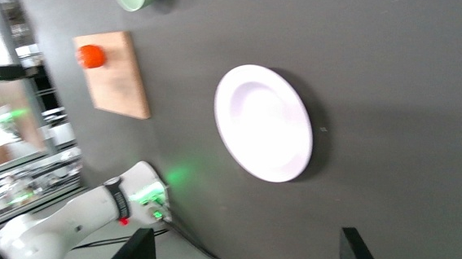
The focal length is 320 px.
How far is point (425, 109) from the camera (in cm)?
39.8
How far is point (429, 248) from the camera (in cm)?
46.1
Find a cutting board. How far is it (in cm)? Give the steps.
Location: (116, 87)
Edges: (100, 34), (122, 114)
Span in the image = sqrt((122 - 100)^2 + (114 - 34)^2) = 83 px
Physical span ≈ 24.0 cm
Depth = focal length * physical span / span in the image = 320 * 24.0 / 83 = 92.5 cm
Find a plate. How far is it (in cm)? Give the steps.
Location: (261, 113)
Edges: (235, 68), (291, 178)
Span in the image = sqrt((291 - 235)^2 + (178 - 68)^2) = 123 px
Physical span ≈ 21.5 cm
Depth = focal length * physical span / span in the image = 320 * 21.5 / 123 = 55.9 cm
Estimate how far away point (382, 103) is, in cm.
43.2
